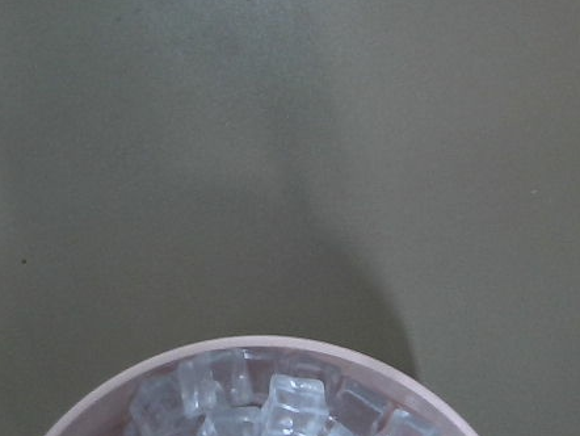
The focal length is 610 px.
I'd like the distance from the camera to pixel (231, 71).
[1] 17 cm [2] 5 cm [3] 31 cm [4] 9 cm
[3]
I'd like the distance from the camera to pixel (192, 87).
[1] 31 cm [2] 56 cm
[1]
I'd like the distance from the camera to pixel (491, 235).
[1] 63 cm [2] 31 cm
[2]
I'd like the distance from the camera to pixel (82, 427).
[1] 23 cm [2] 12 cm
[1]
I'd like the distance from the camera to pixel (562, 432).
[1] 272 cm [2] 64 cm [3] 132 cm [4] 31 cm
[4]
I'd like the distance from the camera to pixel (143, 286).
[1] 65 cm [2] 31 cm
[2]
